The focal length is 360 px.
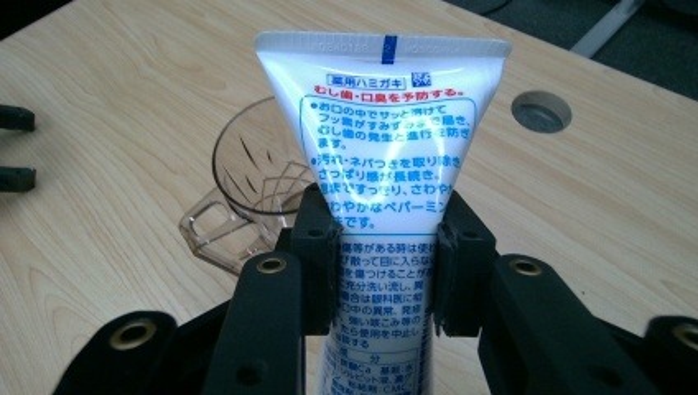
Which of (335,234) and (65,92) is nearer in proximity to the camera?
(335,234)

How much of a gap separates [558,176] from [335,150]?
25.6 centimetres

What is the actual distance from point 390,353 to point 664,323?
5.2cm

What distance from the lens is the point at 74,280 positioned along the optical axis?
26.9 cm

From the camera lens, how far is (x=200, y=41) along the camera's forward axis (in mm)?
398

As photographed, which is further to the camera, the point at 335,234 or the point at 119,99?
the point at 119,99

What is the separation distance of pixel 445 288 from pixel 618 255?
0.233 m

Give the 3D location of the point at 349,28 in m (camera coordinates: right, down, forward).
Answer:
(0.002, -0.182, 0.386)

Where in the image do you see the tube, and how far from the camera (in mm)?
(387, 157), 85 mm

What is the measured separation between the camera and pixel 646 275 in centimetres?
23.7

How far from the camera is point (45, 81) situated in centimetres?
38.8

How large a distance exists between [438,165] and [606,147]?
10.99 inches

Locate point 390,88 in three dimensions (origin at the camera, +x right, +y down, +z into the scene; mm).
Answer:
(10, -26, 86)

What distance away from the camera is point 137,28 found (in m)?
0.420

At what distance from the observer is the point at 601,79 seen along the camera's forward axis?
0.323m

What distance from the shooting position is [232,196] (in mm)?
187

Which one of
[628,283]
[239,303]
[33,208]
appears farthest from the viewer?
[33,208]

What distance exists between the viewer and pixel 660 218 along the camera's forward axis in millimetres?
255

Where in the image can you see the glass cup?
(255, 188)
